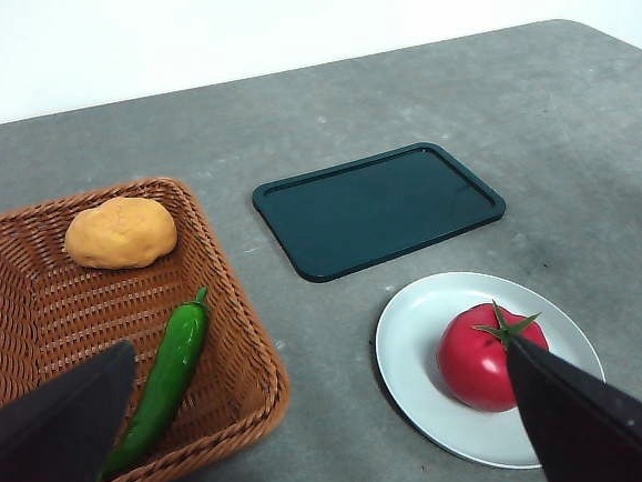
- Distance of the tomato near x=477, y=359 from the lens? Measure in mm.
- 369 mm
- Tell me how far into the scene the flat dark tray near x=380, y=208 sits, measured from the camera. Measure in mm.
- 579 mm
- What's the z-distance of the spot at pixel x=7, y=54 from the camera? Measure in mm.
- 634 mm
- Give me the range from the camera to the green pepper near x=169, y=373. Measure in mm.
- 373 mm
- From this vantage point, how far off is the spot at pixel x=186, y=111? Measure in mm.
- 725 mm
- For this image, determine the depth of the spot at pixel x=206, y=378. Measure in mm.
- 405 mm
